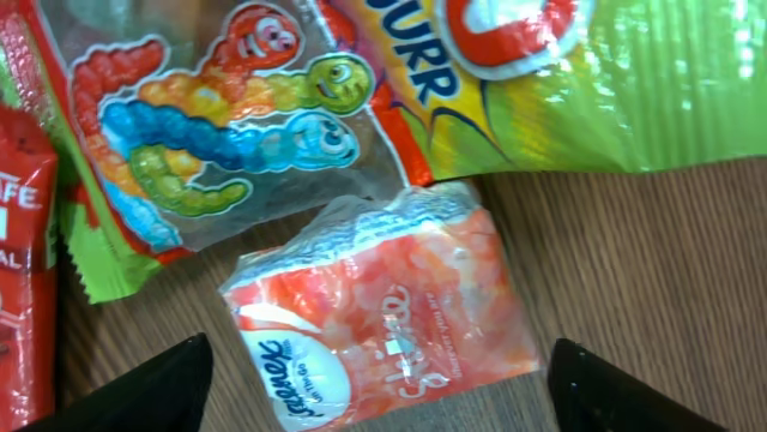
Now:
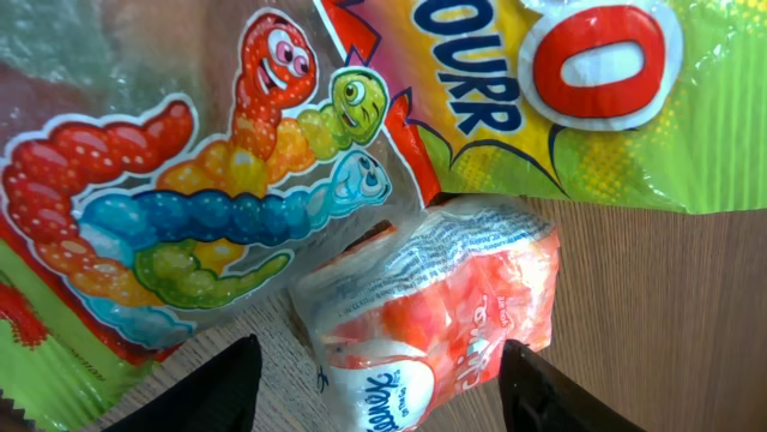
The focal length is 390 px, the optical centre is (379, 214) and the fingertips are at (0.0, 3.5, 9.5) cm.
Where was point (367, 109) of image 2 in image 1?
[350, 88]
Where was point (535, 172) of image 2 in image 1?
[480, 138]
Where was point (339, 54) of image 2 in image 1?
[327, 41]
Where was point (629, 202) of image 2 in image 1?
[563, 162]
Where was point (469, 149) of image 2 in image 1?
[434, 124]
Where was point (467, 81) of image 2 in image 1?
[413, 50]
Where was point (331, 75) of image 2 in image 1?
[316, 56]
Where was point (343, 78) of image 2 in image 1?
[330, 61]
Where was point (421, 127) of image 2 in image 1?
[402, 109]
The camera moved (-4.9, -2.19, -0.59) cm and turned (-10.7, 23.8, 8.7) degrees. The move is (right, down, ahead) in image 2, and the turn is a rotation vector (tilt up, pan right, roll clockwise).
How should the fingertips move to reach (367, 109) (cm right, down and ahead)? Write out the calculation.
In image 1: (350, 88)
Lens distortion: small
Without the rotation = (350, 88) rotated by (10.7, -23.8, -8.7) degrees = (128, -4)
Disparity in x = 128 - 367 = -239 px
Pixels from centre = 128 - 379 = -251 px
Depth = (focal length × move right - pixels from centre × move ahead) / disparity = (390 × (-4.9) - (-251) × (-0.59)) / (-239) = (-1911 - 148.09) / (-239) = -2059.09 / (-239) = 8.6 cm
Right of the camera = (x - centre x) × depth / focal length = (367 - 379) × 8.6 / 390 = -0.3 cm
Down from the camera = (y - centre y) × depth / focal length = (109 - 214) × 8.6 / 390 = -2.3 cm
From the fingertips = (right, down, depth) - fingertips = (-0.3, -2.3, 8.6) - (0.0, 3.5, 9.5) = (-0.3, -5.8, -0.9) cm
Would the fingertips close on that exact spot? no
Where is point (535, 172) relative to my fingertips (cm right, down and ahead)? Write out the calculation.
In image 1: (480, 138)
Lens distortion: small
Without the rotation = (480, 138) rotated by (10.7, -23.8, -8.7) degrees = (297, 57)
Disparity in x = 297 - 535 = -238 px
Pixels from centre = 297 - 379 = -82 px
Depth = (focal length × move right - pixels from centre × move ahead) / disparity = (390 × (-4.9) - (-82) × (-0.59)) / (-238) = (-1911 - 48.38) / (-238) = -1959.38 / (-238) = 8.2 cm
Right of the camera = (x - centre x) × depth / focal length = (535 - 379) × 8.2 / 390 = 3.3 cm
Down from the camera = (y - centre y) × depth / focal length = (172 - 214) × 8.2 / 390 = -0.9 cm
From the fingertips = (right, down, depth) - fingertips = (3.3, -0.9, 8.2) - (0.0, 3.5, 9.5) = (3.3, -4.4, -1.3) cm
Would the fingertips close on that exact spot? no
